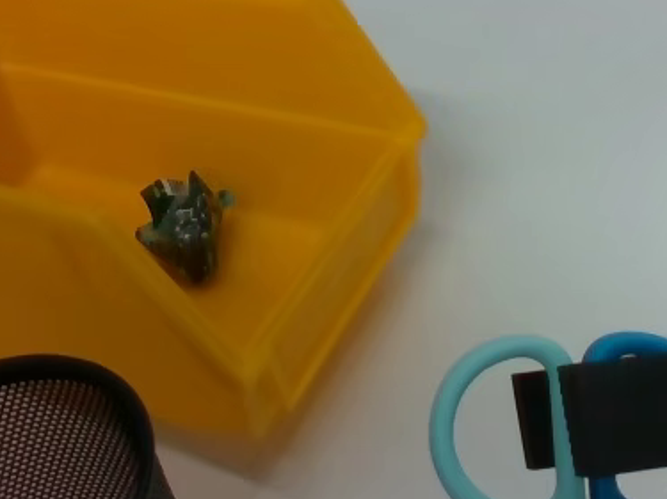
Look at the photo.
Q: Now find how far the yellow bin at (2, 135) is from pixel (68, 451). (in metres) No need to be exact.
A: 0.23 m
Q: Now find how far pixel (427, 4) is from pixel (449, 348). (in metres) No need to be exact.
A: 0.25 m
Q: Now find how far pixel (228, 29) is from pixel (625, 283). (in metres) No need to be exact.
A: 0.18 m
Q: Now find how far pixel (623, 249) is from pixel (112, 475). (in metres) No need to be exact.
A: 0.22 m
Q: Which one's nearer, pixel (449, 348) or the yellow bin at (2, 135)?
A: pixel (449, 348)
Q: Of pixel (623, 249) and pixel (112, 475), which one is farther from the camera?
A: pixel (623, 249)
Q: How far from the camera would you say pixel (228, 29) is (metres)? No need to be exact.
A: 0.42 m
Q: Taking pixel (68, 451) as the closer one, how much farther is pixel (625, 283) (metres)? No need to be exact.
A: 0.11 m
